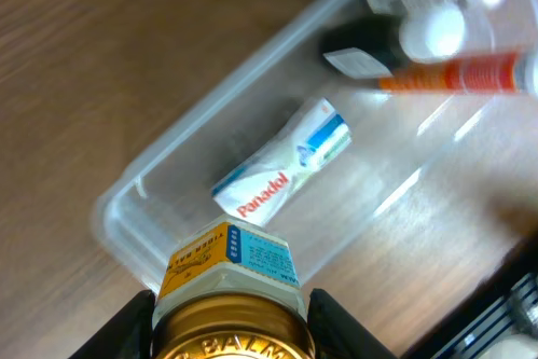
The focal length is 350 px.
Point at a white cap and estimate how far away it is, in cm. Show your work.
Position in the image: (432, 31)
Edge pixels: (425, 12), (441, 59)
Size in pixels = √((441 − 425)² + (59 − 12)²) = 50 px
Real size ≈ 3.0 cm
Distance = focal length × real size / size in pixels = 350 × 3.0 / 50 = 21.0 cm
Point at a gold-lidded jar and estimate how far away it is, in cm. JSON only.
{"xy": [229, 334], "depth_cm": 7.2}
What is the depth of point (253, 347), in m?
0.073
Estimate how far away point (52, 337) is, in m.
0.299
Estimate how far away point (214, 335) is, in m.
0.072
